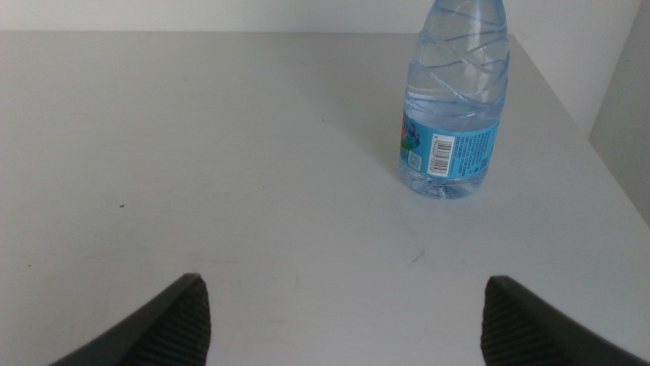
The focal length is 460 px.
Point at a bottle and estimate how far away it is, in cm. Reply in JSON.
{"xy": [457, 85], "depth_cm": 28.9}
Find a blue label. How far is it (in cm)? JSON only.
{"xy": [445, 154], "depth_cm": 30.9}
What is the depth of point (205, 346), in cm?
11.4
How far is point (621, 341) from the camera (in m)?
0.253
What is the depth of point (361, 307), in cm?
27.3
